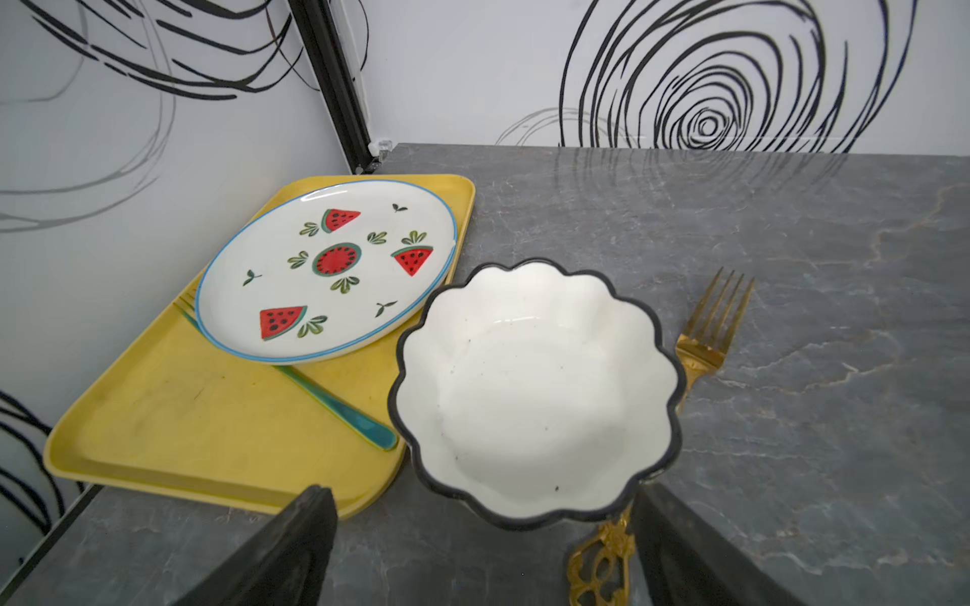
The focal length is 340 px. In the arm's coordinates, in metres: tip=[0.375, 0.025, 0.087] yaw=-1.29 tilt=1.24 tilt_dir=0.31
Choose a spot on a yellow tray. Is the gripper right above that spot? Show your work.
Yellow tray: at (190, 423)
Spot straight below the gripper: (493, 559)
Offset right in the picture ≈ -0.189 m
Offset up in the picture ≈ 0.068 m
Picture right, in the arm's axes = (cos(yaw), sin(yaw)) = (cos(-1.29), sin(-1.29)) = (0.277, -0.961)
Picture up, in the arm's axes = (-sin(yaw), cos(yaw)) = (0.961, 0.277)
Move = offset right × picture right + offset up × picture up = -0.189 × (0.277, -0.961) + 0.068 × (0.961, 0.277) = (0.013, 0.200) m
New position = tip + move = (0.375, 0.025) + (0.013, 0.200) = (0.388, 0.225) m
Distance to move = √(0.013² + 0.200²) = 0.200 m
Lined up (within 0.02 m)? 0.200 ≥ 0.02, so no
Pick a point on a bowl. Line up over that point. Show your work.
Bowl: at (537, 392)
Spot straight below the gripper: (493, 559)
Offset right in the picture ≈ 0.027 m
Offset up in the picture ≈ 0.073 m
Picture right, in the arm's axes = (cos(yaw), sin(yaw)) = (cos(-1.29), sin(-1.29)) = (0.277, -0.961)
Picture up, in the arm's axes = (-sin(yaw), cos(yaw)) = (0.961, 0.277)
Move = offset right × picture right + offset up × picture up = 0.027 × (0.277, -0.961) + 0.073 × (0.961, 0.277) = (0.078, -0.006) m
New position = tip + move = (0.375, 0.025) + (0.078, -0.006) = (0.453, 0.019) m
Distance to move = √(0.078² + (-0.006)²) = 0.078 m
Lined up to begin with (within 0.02 m)? 0.078 ≥ 0.02, so no
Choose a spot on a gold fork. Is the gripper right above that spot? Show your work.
Gold fork: at (702, 342)
Spot straight below the gripper: (493, 559)
Offset right in the picture ≈ 0.137 m
Offset up in the picture ≈ 0.105 m
Picture right, in the arm's axes = (cos(yaw), sin(yaw)) = (cos(-1.29), sin(-1.29)) = (0.277, -0.961)
Picture up, in the arm's axes = (-sin(yaw), cos(yaw)) = (0.961, 0.277)
Move = offset right × picture right + offset up × picture up = 0.137 × (0.277, -0.961) + 0.105 × (0.961, 0.277) = (0.139, -0.103) m
New position = tip + move = (0.375, 0.025) + (0.139, -0.103) = (0.514, -0.078) m
Distance to move = √(0.139² + (-0.103)²) = 0.173 m
Lined up (within 0.02 m)? 0.173 ≥ 0.02, so no
